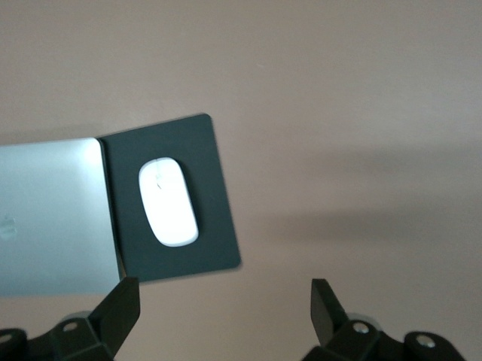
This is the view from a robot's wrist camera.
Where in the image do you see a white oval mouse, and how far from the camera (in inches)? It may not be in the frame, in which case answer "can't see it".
column 168, row 202, 14 in
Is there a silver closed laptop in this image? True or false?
True
